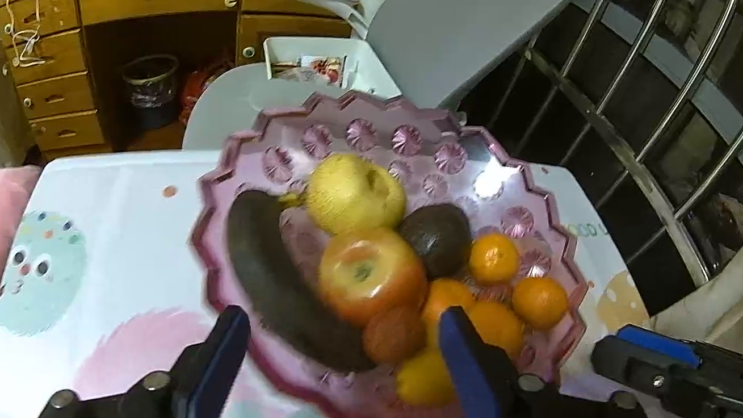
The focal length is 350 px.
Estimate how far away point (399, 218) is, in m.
0.243
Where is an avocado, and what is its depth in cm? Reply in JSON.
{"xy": [435, 239], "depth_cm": 23.1}
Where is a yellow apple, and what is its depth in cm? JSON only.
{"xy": [356, 193], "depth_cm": 22.5}
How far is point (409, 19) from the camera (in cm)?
60.7
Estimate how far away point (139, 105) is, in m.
1.130
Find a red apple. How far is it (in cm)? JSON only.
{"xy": [370, 272], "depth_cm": 19.4}
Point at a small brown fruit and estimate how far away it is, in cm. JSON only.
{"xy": [393, 333], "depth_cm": 16.8}
